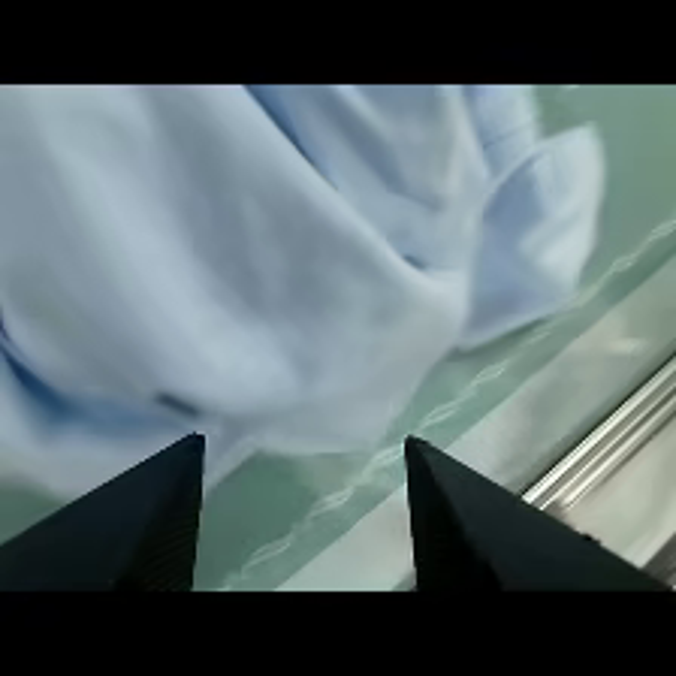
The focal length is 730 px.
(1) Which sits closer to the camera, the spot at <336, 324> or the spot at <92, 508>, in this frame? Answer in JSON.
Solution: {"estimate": "spot at <92, 508>"}
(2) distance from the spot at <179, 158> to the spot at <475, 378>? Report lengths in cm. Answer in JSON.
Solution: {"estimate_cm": 17.6}
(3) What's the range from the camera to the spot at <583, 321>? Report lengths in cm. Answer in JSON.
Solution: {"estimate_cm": 38.3}
